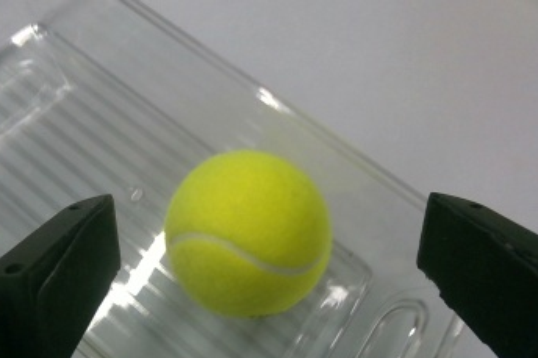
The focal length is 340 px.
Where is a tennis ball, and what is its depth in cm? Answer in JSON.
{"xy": [249, 229], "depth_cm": 11.1}
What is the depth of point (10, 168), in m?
0.179
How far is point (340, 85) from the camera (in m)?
0.214
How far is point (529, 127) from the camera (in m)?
0.216
